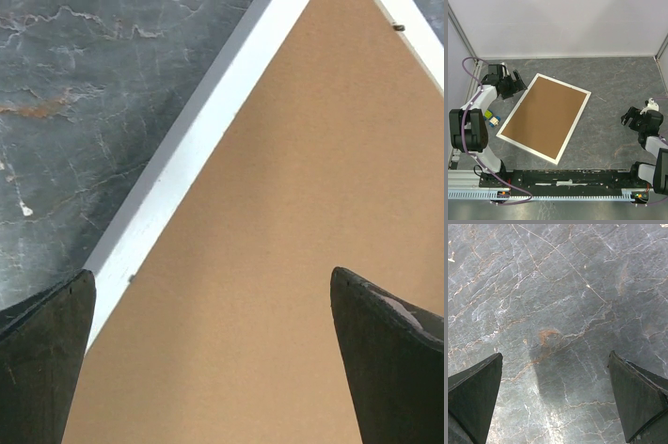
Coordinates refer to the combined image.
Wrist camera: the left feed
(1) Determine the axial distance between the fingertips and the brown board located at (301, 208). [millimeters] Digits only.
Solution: 93
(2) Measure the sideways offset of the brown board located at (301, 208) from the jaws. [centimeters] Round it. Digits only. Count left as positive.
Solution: -6
